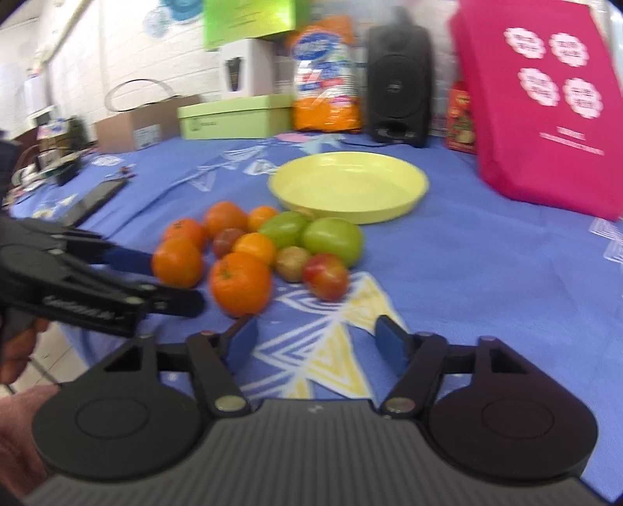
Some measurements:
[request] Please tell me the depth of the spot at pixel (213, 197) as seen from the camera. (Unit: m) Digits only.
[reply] 0.368
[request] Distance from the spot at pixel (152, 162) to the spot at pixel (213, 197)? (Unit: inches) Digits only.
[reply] 13.0
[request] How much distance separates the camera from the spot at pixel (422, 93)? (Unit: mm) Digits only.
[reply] 446
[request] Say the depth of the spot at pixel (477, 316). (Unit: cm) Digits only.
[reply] 18.1
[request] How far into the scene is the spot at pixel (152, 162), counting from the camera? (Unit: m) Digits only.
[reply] 0.564
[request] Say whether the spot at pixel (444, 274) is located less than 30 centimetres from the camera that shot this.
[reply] yes
